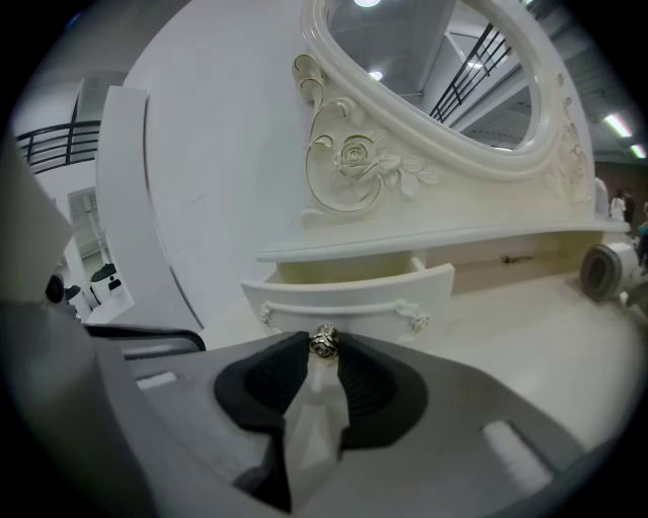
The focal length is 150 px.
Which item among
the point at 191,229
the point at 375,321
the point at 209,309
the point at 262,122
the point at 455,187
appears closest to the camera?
the point at 375,321

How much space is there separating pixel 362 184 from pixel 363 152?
4.7 centimetres

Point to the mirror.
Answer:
[446, 70]

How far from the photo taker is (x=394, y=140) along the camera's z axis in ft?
0.592

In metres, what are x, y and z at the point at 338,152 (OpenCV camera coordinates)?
(0.019, -0.162, 0.204)

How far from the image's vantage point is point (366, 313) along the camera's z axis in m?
0.101

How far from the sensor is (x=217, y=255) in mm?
421

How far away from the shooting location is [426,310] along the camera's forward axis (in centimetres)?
9.8

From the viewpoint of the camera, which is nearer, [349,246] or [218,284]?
[349,246]

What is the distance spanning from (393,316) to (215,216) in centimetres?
48.0

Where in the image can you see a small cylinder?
(605,270)

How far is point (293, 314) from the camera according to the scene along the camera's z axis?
0.380ft

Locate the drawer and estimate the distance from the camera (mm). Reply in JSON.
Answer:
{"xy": [354, 291], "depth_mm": 102}

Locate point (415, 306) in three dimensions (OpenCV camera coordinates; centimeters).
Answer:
(6.4, 3.4, 9.7)

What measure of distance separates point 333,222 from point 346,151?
11.2 centimetres

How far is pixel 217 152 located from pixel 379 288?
47.9cm

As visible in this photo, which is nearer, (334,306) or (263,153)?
(334,306)

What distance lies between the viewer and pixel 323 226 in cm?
26.3

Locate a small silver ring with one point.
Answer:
(324, 343)

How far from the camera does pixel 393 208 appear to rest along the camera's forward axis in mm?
219

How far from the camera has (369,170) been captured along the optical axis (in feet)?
0.629
